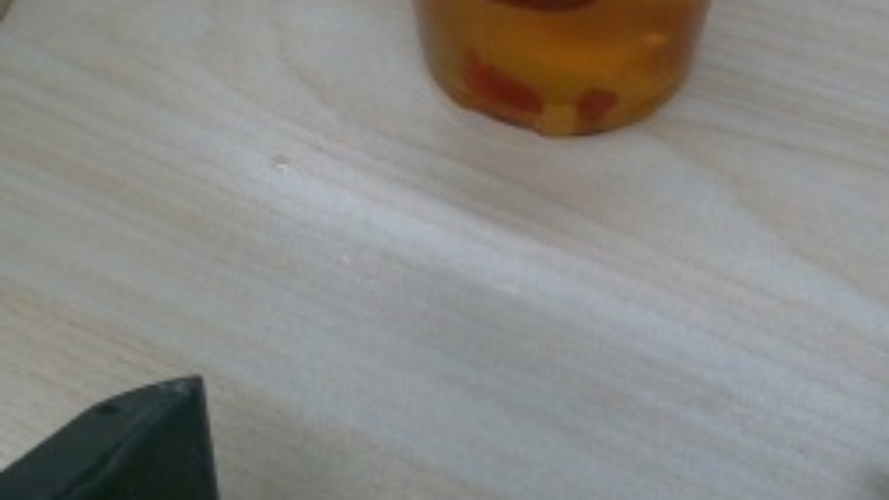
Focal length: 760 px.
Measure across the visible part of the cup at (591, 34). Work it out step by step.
Physical size ≈ 4.4 cm
Edges: (421, 34), (698, 34)
Size in the image = 698 - 421 = 277 px
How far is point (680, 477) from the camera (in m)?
0.10
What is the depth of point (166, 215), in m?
0.12
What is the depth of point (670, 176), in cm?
12.4
